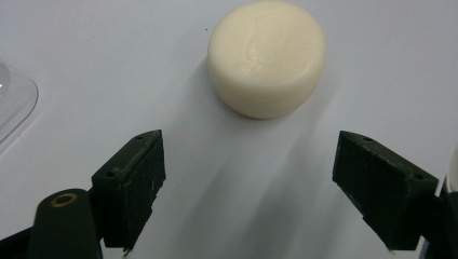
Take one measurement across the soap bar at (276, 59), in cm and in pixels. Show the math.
True size ~ 6.1 cm
Opposite edges: (207, 59), (324, 59)
Size in pixels = 324 - 207 = 117 px
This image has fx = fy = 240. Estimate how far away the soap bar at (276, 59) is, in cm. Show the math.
Distance from the camera = focal length * true size / size in pixels = 240 * 6.1 / 117 = 12.5 cm
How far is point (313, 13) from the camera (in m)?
0.17
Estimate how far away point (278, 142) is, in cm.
14.3
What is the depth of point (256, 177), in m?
0.14
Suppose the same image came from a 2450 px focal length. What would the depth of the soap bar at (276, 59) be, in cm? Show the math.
Distance from the camera = focal length * true size / size in pixels = 2450 * 6.1 / 117 = 127.7 cm
